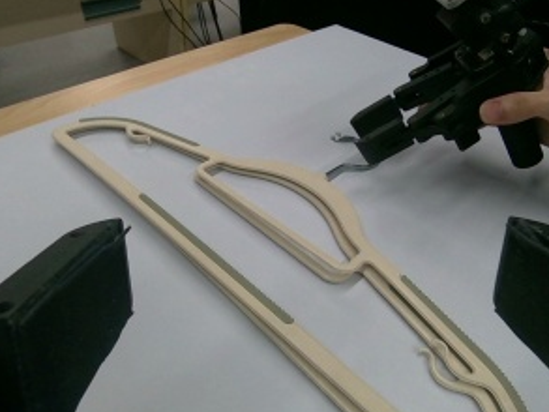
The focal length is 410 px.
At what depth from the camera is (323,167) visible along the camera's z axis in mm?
357

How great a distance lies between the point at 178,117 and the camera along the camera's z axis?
0.408 metres

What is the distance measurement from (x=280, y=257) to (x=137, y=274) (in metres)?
0.094

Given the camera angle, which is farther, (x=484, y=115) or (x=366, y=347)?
(x=484, y=115)

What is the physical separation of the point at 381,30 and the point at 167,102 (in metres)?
0.923

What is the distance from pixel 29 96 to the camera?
1.621 m

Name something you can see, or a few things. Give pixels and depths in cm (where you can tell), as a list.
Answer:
- sheet [182,362]: 21.9 cm
- hook [345,165]: 35.9 cm
- hanger [285,315]

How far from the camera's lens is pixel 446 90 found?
32.4 cm

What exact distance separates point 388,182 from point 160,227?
0.626 ft

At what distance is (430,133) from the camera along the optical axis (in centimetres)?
30.2

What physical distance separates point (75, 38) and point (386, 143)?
222.6cm

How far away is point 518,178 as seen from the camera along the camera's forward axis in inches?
14.09

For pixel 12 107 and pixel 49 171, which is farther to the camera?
pixel 12 107

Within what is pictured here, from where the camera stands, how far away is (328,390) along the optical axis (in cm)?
21.1

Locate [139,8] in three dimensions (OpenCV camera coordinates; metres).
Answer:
(-0.485, -0.709, 1.457)

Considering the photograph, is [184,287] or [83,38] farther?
[83,38]

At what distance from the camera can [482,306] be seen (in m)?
0.256

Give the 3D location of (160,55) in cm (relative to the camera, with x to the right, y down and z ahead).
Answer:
(-49.8, -65.6, 176.9)
